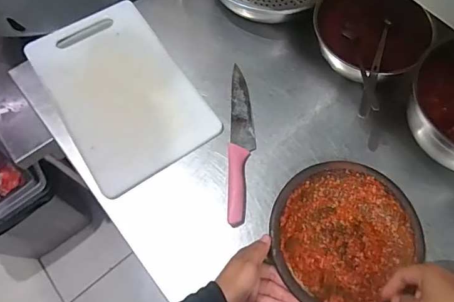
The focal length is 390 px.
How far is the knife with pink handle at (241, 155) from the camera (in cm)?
59.5
